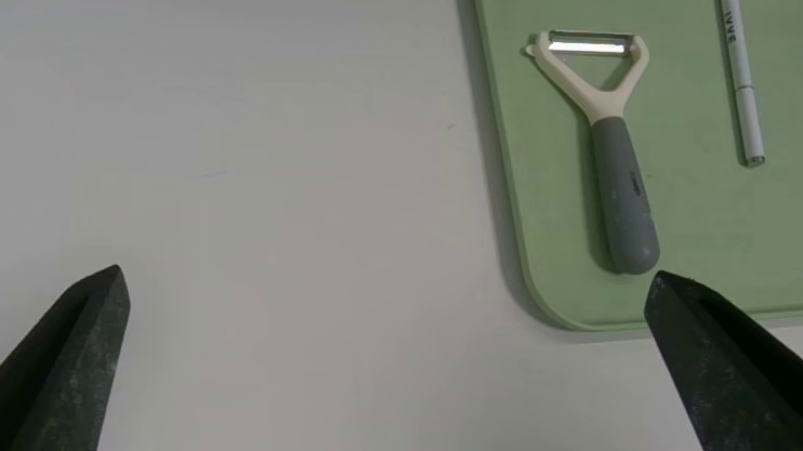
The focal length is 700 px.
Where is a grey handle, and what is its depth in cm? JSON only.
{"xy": [633, 242], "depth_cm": 34.5}
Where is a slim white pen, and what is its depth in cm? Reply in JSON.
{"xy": [744, 93], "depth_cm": 39.9}
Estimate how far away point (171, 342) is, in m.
0.315
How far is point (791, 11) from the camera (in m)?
0.429
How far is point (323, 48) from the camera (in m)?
0.366
